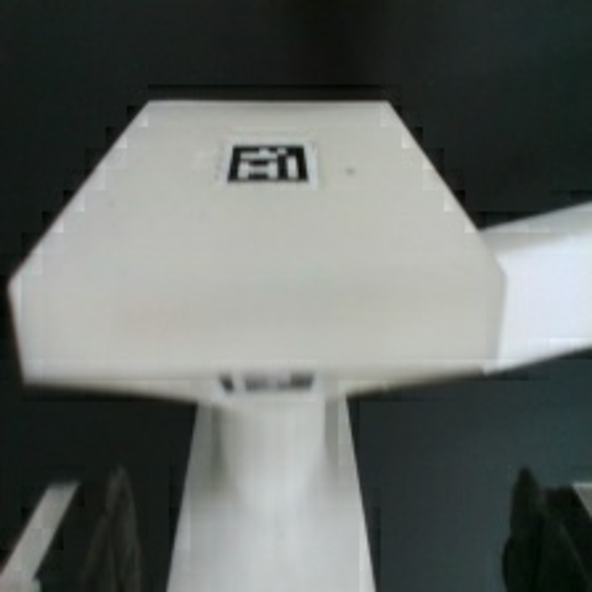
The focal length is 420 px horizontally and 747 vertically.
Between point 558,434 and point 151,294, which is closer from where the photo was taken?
point 151,294

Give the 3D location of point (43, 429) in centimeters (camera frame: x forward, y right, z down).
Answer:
(15.6, -9.6, 2.9)

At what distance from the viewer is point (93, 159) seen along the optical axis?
148mm

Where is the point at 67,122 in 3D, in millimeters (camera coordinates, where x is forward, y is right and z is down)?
(146, -81, -33)

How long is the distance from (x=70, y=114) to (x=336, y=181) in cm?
10.3

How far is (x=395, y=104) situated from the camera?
0.151 m

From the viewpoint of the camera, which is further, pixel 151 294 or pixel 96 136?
pixel 96 136

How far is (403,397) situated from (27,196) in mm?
143

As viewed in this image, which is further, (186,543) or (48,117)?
(48,117)

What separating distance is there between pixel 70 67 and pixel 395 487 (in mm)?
147

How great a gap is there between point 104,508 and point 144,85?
0.097m

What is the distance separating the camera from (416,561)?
6.66 inches

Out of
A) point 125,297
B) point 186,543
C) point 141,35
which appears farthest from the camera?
point 141,35

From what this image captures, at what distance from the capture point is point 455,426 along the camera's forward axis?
0.537 feet

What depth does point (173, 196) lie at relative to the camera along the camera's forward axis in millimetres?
89

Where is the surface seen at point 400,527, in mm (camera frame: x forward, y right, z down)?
(167, 40, 53)

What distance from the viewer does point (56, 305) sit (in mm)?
66

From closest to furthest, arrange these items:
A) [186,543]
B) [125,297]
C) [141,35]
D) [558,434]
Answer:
[125,297], [186,543], [141,35], [558,434]

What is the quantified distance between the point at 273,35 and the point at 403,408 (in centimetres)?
9.2

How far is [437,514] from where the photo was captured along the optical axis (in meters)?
0.167

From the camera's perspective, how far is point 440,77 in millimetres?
150

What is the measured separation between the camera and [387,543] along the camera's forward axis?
168mm

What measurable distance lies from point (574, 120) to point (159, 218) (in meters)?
0.150
